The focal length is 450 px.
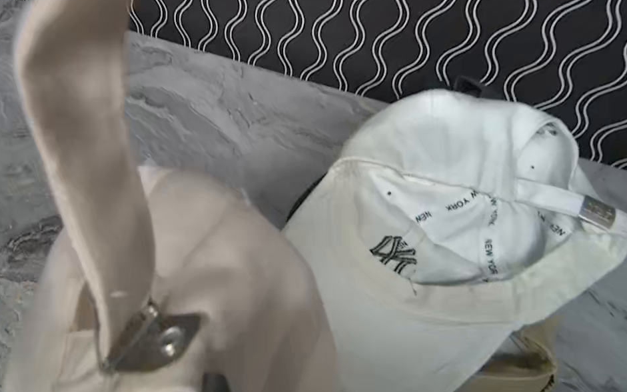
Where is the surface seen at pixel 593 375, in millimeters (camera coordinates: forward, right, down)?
(499, 242, 147)

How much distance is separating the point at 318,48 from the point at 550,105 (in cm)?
29.5

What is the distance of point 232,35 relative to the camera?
63.2 centimetres

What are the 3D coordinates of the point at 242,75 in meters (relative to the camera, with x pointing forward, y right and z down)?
(0.633, -0.107, -0.165)

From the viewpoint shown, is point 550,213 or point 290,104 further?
point 290,104

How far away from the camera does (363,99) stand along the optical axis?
0.652 metres

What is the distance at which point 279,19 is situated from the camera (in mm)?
607

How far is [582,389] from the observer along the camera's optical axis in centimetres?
48.9

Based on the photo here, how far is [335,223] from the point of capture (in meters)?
0.386

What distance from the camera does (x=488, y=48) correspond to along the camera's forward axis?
60.0 centimetres

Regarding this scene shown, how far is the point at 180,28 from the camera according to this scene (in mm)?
635

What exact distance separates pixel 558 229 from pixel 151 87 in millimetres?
467

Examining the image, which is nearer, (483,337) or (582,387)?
(483,337)

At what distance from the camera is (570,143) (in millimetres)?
408

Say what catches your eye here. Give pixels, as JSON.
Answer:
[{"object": "metal buckle", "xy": [150, 343]}]

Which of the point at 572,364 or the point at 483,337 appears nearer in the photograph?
the point at 483,337

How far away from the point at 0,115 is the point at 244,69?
337 millimetres

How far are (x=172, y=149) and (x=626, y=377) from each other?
491 mm
